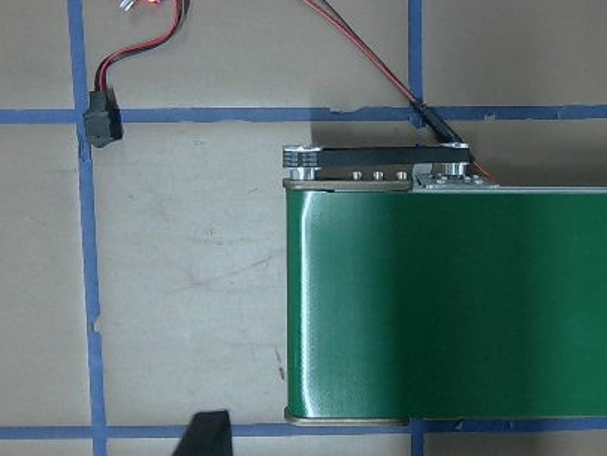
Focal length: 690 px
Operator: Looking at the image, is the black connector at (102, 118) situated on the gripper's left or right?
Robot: Hmm, left.
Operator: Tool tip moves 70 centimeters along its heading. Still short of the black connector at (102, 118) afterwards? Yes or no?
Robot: No
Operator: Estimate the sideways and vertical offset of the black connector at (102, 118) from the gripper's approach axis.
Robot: It's 21.0 centimeters to the left and 6.0 centimeters up in the gripper's frame.
